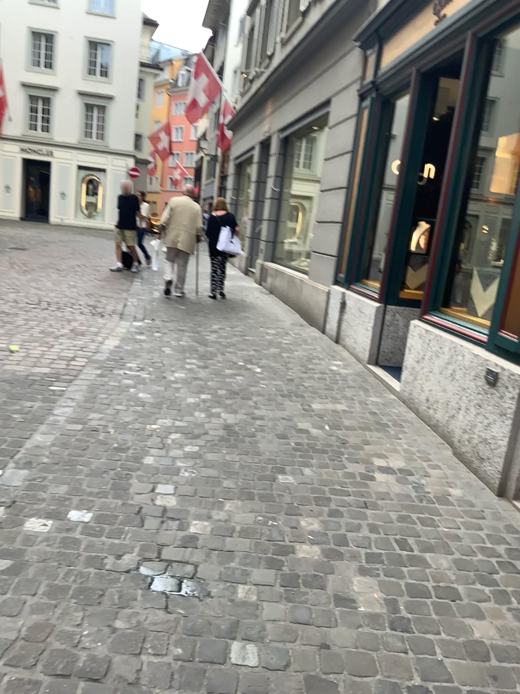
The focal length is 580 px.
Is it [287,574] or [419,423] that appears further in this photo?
[419,423]

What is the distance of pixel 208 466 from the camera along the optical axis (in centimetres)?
312

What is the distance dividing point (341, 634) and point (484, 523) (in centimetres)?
117

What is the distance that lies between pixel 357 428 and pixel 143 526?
1885 mm

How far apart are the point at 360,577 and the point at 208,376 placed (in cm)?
267

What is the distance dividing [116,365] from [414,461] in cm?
246

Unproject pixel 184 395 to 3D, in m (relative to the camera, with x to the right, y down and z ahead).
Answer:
(-0.54, 0.41, 4.21)

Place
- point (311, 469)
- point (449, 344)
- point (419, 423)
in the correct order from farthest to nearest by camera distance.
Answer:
point (419, 423), point (449, 344), point (311, 469)

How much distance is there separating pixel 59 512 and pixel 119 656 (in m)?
0.87

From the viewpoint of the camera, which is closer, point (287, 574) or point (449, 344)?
point (287, 574)

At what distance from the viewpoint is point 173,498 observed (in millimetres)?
2723

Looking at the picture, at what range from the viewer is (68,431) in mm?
3324

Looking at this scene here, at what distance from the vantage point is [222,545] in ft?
7.85

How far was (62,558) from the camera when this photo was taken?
2.17 meters

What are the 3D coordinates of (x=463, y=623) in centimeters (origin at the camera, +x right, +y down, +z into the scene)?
(72, 100, 205)

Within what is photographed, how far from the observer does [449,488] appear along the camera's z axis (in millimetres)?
3127

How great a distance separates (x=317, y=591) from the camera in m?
2.15

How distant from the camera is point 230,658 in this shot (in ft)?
5.85

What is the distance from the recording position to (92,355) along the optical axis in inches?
191

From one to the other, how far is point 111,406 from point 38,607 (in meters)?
1.96

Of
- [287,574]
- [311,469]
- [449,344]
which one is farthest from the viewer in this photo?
[449,344]

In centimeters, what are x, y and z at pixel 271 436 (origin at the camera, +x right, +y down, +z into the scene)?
(7, 61, 364)
